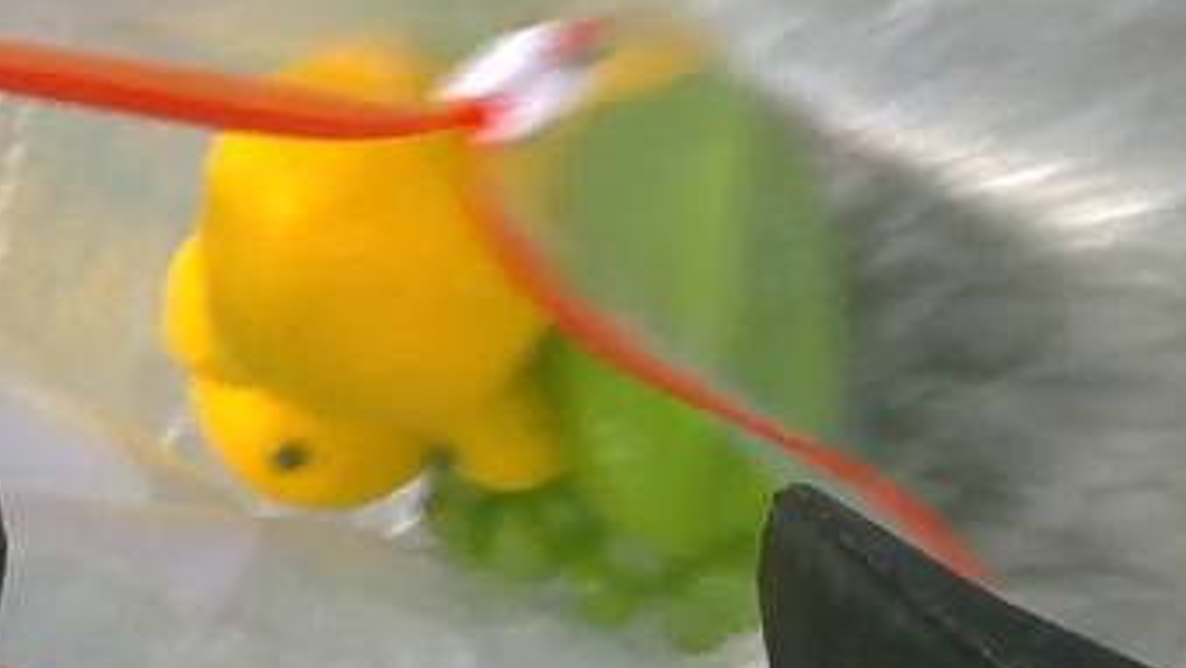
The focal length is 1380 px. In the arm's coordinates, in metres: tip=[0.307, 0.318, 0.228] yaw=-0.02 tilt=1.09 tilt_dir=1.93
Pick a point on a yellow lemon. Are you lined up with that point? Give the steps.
Yellow lemon: pixel (302, 459)
Going straight down, the gripper lands at: (938, 487)
Gap right in the image ≈ -0.112 m
Gap up in the image ≈ 0.007 m
Image right, in the arm's axes = (cos(yaw), sin(yaw)) = (cos(-0.02), sin(-0.02)) = (1.000, -0.020)
Image up, in the arm's axes = (-sin(yaw), cos(yaw)) = (0.020, 1.000)
Move = gap right × image right + gap up × image up = -0.112 × (1.000, -0.020) + 0.007 × (0.020, 1.000) = (-0.112, 0.009) m
New position = tip + move = (0.307, 0.318) + (-0.112, 0.009) = (0.195, 0.327) m
Distance to move = √((-0.112)² + 0.009²) = 0.112 m
Lined up (within 0.02 m)? 0.112 ≥ 0.02, so no
